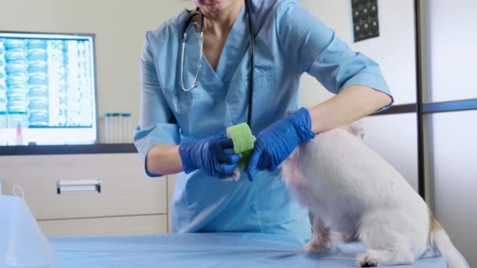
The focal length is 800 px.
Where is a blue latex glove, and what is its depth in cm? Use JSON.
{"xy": [279, 142], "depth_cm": 169.3}
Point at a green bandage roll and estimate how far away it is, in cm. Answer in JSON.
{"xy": [242, 142], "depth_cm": 167.5}
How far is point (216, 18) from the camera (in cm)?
201.6
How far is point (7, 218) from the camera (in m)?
1.49
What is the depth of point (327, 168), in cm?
170.7
